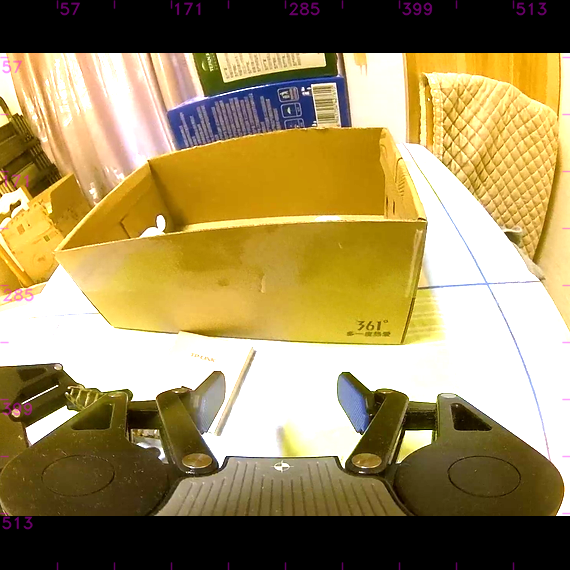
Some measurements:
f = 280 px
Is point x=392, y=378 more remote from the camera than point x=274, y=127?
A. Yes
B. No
B
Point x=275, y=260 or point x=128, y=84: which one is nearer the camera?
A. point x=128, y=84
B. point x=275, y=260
B
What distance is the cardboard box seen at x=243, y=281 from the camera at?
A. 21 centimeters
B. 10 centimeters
A
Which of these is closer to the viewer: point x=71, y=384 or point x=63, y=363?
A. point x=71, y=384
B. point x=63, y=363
A
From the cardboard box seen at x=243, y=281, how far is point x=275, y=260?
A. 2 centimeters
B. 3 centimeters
B
